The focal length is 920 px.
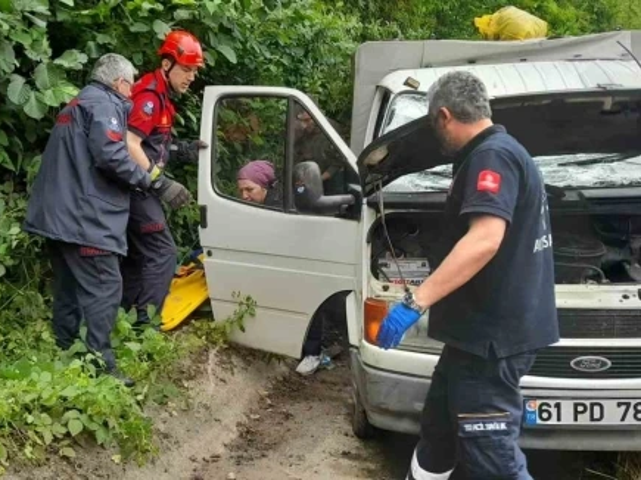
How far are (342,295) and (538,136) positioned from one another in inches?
51.1

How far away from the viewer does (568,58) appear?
22.7 feet

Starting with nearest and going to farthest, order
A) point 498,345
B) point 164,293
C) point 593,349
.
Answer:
point 498,345, point 593,349, point 164,293

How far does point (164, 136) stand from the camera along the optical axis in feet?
16.7

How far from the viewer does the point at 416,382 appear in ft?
12.9

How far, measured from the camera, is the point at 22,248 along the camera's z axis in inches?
196

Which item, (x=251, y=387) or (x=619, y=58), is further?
(x=619, y=58)

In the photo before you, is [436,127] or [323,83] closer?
[436,127]

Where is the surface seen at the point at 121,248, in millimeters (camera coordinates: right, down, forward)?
(-980, 40, 4455)

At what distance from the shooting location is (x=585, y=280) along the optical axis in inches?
171

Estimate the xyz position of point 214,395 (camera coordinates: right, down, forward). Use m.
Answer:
(-0.58, 0.85, 5.00)

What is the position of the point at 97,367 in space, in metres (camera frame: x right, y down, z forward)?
(-1.07, 0.62, 4.35)

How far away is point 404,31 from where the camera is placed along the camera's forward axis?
37.5 feet

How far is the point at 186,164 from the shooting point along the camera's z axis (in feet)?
20.5

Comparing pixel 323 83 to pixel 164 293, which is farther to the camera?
pixel 323 83

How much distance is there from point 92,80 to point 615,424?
9.44 ft

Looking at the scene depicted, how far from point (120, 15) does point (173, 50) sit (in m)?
0.65

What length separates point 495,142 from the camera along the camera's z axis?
3.26 meters

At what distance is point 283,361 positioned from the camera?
5.79 meters

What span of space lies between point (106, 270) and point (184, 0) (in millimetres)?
1830

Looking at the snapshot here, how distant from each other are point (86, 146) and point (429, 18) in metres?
8.42

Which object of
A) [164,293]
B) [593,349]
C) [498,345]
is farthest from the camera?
[164,293]

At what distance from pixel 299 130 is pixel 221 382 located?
1.48 metres
